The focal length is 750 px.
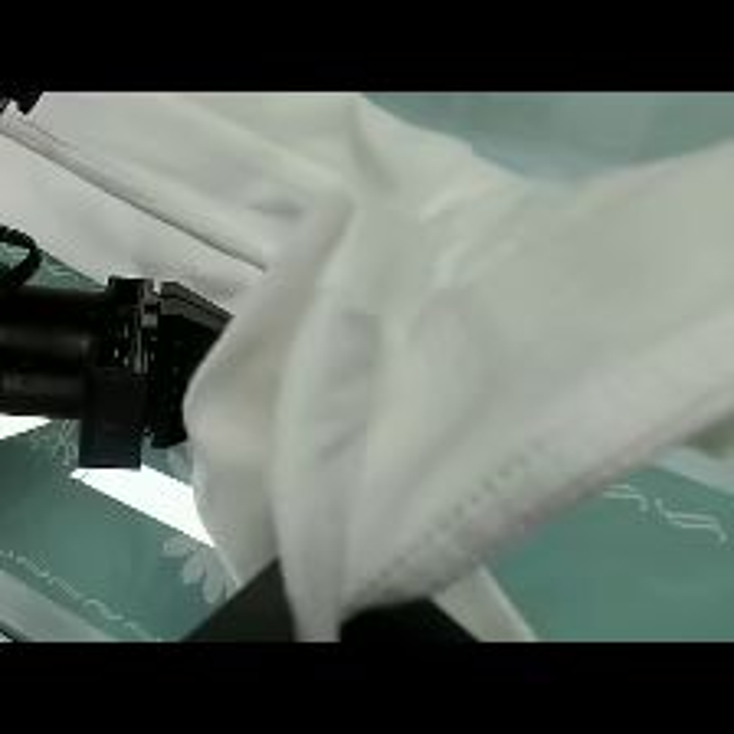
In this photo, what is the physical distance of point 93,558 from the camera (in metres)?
0.523

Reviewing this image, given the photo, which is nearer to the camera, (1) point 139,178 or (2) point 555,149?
(2) point 555,149

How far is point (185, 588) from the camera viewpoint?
49.1cm

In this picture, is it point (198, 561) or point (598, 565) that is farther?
point (198, 561)

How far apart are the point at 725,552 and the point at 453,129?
0.228 m

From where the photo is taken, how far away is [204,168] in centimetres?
41.5

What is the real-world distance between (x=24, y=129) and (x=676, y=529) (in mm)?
428

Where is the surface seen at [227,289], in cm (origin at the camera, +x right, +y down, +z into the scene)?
(-5.2, -6.8, 42.8)

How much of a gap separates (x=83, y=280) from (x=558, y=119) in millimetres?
295

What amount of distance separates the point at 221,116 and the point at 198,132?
0.056ft

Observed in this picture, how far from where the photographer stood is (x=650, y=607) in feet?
1.180

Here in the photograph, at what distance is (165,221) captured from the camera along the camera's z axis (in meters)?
0.433

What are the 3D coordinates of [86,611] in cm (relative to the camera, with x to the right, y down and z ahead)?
(-16.5, 14.4, 53.4)

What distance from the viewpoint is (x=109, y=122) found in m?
0.434

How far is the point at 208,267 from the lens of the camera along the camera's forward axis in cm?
43.0

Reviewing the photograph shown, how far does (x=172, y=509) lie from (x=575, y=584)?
0.815ft

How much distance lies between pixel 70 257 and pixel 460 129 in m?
0.257

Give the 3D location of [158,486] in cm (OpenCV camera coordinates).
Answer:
(-10.3, 5.1, 48.4)

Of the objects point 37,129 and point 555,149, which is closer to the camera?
point 555,149

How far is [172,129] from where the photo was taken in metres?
0.417

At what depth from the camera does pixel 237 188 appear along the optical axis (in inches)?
16.11
